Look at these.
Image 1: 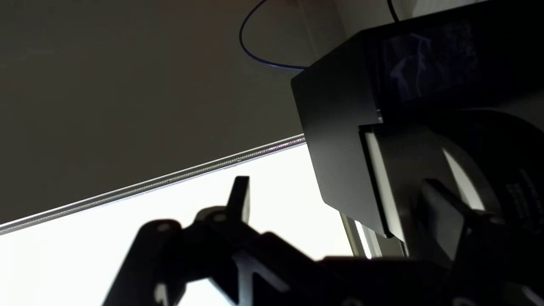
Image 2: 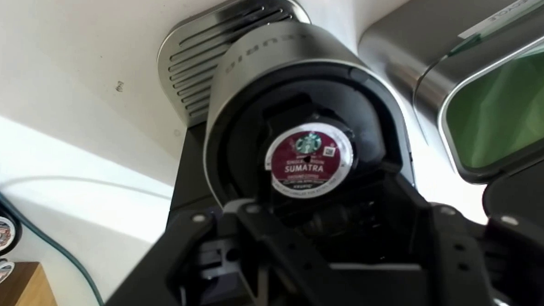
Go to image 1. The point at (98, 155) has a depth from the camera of 81.7cm.
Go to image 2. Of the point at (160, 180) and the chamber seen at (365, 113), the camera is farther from the point at (160, 180).
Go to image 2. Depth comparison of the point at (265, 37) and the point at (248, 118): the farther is the point at (265, 37).
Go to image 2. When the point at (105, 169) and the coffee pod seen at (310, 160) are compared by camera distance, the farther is the point at (105, 169).
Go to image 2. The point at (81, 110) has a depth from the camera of 46.5cm.
